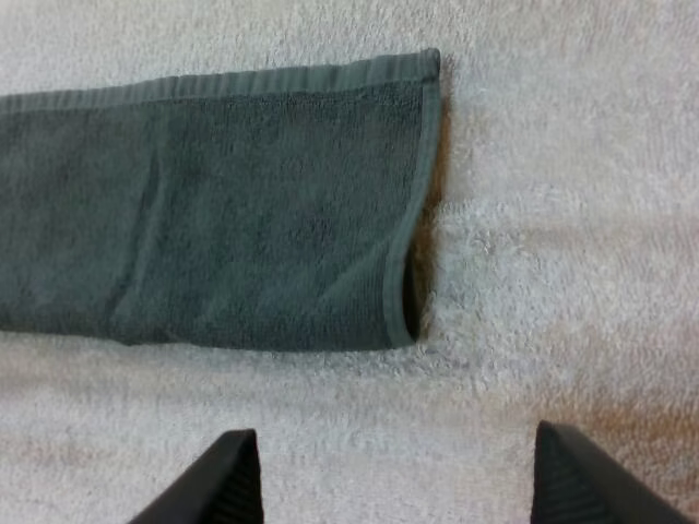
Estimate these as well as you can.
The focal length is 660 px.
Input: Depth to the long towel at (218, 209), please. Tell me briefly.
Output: About 32.3 cm from the camera.
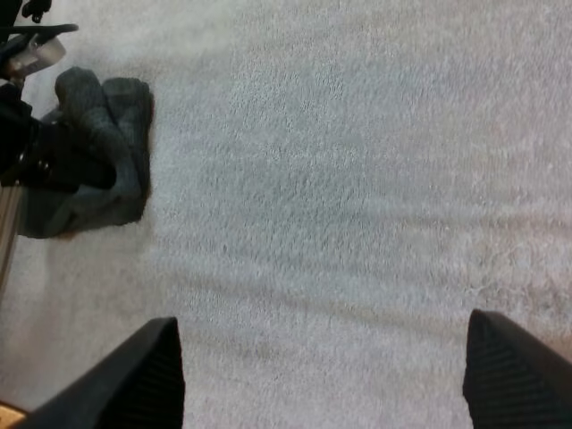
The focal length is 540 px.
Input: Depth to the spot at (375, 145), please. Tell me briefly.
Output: About 41.2 cm from the camera.
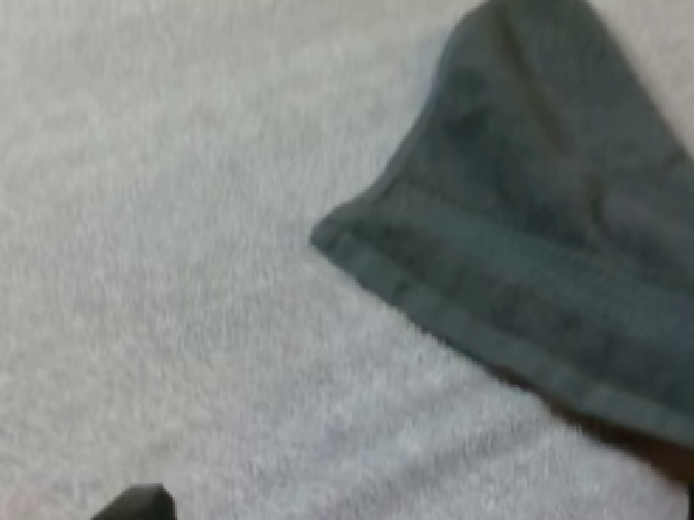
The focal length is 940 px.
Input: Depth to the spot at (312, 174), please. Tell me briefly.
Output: About 47.1 cm from the camera.
